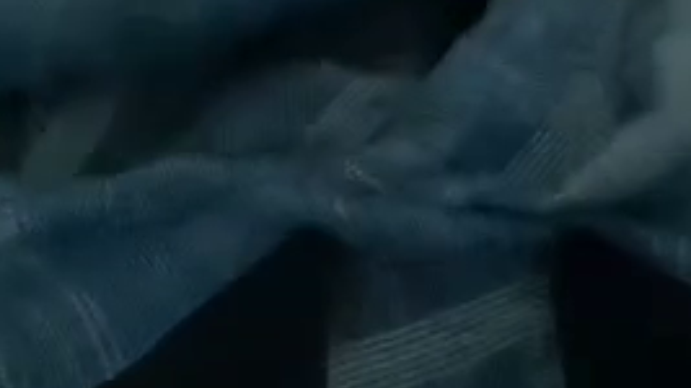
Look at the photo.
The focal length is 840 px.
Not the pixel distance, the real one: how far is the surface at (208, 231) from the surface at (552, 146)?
approximately 1.8 inches
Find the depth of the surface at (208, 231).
approximately 4.1 inches
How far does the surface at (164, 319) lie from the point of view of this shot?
approximately 4.2 inches
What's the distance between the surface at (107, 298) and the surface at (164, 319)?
approximately 0.3 inches
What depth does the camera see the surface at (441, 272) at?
approximately 4.2 inches
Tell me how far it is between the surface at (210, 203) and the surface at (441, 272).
approximately 1.2 inches
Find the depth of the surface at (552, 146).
approximately 4.3 inches
